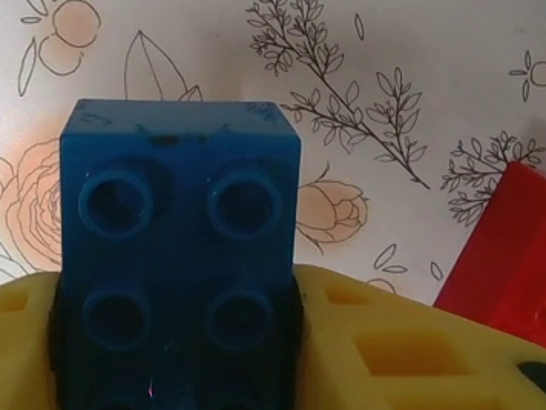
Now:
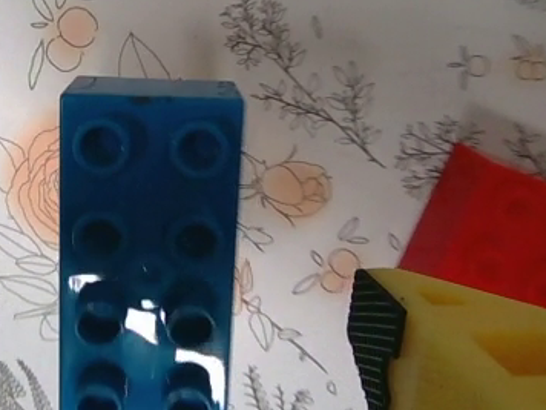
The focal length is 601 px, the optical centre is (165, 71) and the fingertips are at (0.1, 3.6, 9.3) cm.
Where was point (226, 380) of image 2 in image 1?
out of view
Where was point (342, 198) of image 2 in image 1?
[380, 223]
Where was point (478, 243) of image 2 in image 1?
[544, 284]
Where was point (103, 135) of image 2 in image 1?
[119, 188]
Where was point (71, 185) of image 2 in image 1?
[78, 251]
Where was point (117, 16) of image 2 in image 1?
[124, 10]
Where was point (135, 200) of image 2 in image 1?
[163, 271]
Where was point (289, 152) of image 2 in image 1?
[321, 171]
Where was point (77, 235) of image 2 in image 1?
[88, 313]
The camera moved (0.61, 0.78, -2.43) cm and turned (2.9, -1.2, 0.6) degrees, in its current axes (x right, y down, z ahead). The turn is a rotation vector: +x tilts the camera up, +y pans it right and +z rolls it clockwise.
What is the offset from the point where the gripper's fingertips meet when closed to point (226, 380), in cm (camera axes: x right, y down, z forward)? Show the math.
In image 1: out of view, so can't triangulate
Estimated depth ≈ 10.8 cm
Right of the camera = (x - centre x) * depth / focal length = (226 - 165) * 10.8 / 601 = 1.1 cm
Down from the camera = (y - centre y) * depth / focal length = (380 - 71) * 10.8 / 601 = 5.6 cm
From the fingertips = (right, down, depth) - fingertips = (1.1, 5.6, 10.8) - (0.1, 3.6, 9.3) = (1.0, 2.0, 1.5) cm
Between the fingers? no
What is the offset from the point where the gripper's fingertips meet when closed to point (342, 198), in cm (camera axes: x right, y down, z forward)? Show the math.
In image 1: (380, 223)
Lens distortion: small
With the camera's turn undone = (380, 223) rotated by (-2.9, 1.2, -0.6) degrees = (399, 255)
Disparity in x = 399 - 342 = 57 px
Pixels from centre = 399 - 165 = 234 px
Depth = (focal length * move right - pixels from centre * move ahead) / disparity = (601 * 0.61 - 234 * (-2.43)) / 57 = (366.61 - (-568.62)) / 57 = 935.23 / 57 = 16.4 cm
Right of the camera = (x - centre x) * depth / focal length = (342 - 165) * 16.4 / 601 = 4.8 cm
Down from the camera = (y - centre y) * depth / focal length = (198 - 71) * 16.4 / 601 = 3.5 cm
From the fingertips = (right, down, depth) - fingertips = (4.8, 3.5, 16.4) - (0.1, 3.6, 9.3) = (4.7, -0.1, 7.1) cm
Between the fingers? no
